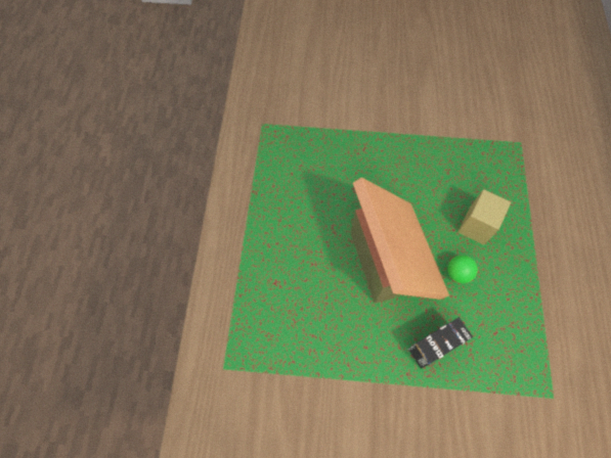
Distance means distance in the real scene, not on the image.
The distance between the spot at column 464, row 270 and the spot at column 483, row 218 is 7.9 centimetres.
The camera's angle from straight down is 24°.
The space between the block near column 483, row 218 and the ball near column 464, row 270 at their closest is 4.2 centimetres.
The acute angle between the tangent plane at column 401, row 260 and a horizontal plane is 52°.
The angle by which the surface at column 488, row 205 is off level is 0°.
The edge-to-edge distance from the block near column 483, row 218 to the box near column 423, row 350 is 13.7 centimetres.
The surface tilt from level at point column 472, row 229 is 90°.
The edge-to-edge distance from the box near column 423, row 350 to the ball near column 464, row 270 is 5.8 centimetres.
